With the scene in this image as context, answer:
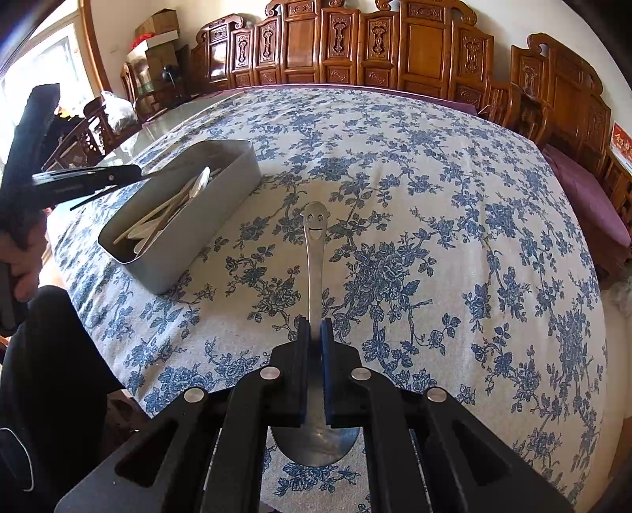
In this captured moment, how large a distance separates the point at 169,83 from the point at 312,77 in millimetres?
1155

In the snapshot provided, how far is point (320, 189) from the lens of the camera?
0.276 metres

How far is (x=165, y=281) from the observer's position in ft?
0.661

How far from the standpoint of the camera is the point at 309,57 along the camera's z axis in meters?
1.019

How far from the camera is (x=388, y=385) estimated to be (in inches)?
2.83

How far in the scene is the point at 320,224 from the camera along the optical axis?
0.466 feet

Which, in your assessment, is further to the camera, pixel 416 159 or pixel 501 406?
pixel 416 159

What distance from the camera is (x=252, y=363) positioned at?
6.53 inches

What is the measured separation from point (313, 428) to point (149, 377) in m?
0.161

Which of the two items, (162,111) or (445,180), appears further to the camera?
(162,111)

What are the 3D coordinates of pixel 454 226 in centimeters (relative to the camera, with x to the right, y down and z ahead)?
(14.9, -4.2, 22.7)

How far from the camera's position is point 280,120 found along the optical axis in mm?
437

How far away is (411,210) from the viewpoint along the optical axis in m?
0.244

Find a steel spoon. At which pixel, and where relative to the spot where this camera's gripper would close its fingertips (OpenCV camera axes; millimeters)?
[316,245], offset (0, -49, 9)

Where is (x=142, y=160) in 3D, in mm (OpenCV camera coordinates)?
(-418, -256, 439)

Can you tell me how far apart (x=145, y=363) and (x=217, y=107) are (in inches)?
28.65

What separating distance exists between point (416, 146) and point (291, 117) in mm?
272

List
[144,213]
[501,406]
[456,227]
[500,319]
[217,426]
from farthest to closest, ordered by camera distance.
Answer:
[144,213] > [456,227] > [500,319] > [501,406] > [217,426]
